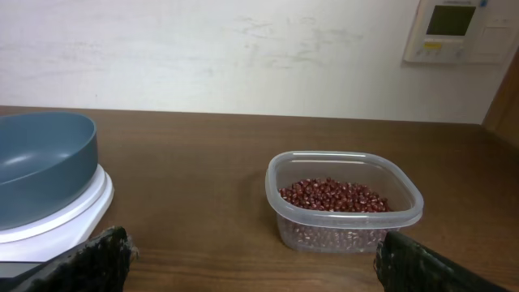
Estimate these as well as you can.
| hand move to the scale near 35,242 | 225 millimetres left, 127 millimetres down and 126 millimetres forward |
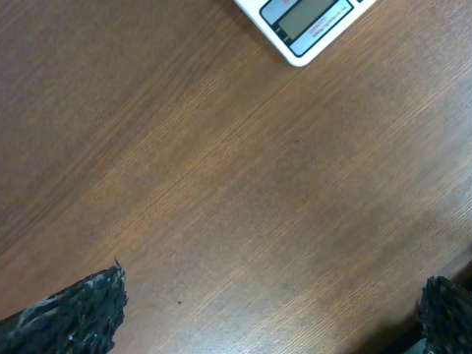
| hand move to the white scale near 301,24 | 21 millimetres right, 70 millimetres up and 247 millimetres forward |
